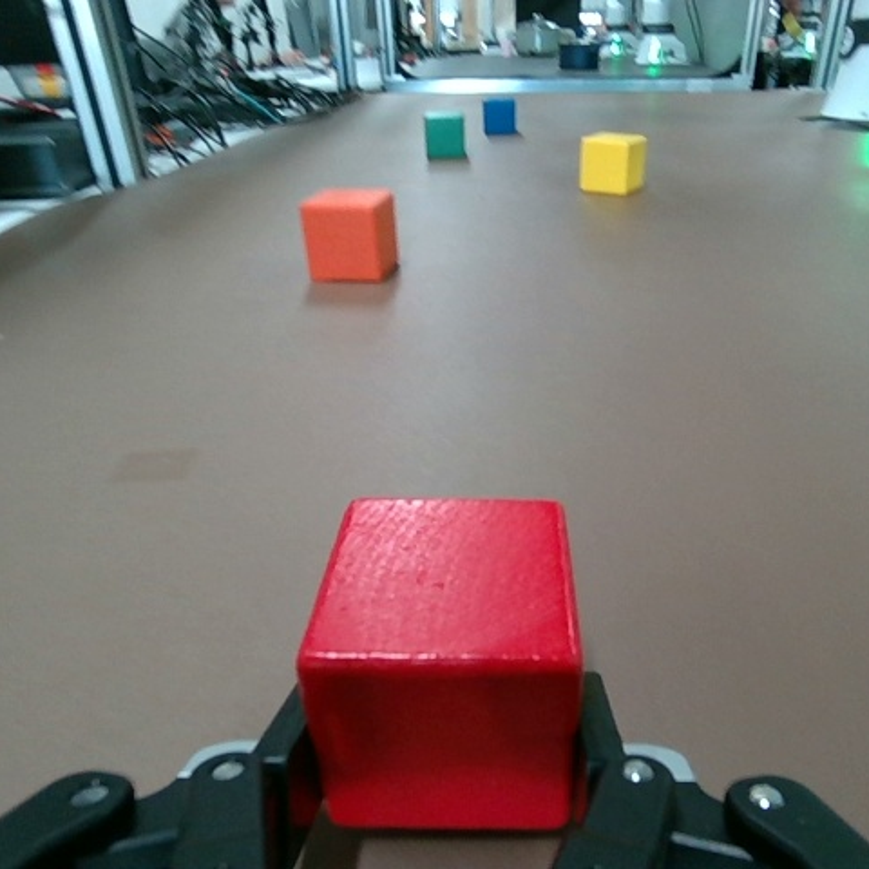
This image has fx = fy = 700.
At a constant speed, which of the red block at pixel (x=439, y=665) or the yellow cube at pixel (x=611, y=154) would the camera reach later if heading straight for it?
the yellow cube
Which of the blue block at pixel (x=498, y=109) or the red block at pixel (x=439, y=665) survives longer if the picture is cropped downward from its top?
the red block
If you're looking at the yellow cube at pixel (x=611, y=154) in the image and want to look at the red block at pixel (x=439, y=665) next, which way do you shift your gaze, right or left?
left
If the two were slid sideways, each keeping its distance from the camera, until they overlapped in the picture, which of the green cube at pixel (x=442, y=125) or the red block at pixel (x=439, y=665) would be on top?
the red block
Horizontally in the camera view, the space between the green cube at pixel (x=442, y=125) and the yellow cube at pixel (x=611, y=154) lies on which side of the green cube at pixel (x=442, y=125), right or left?
right
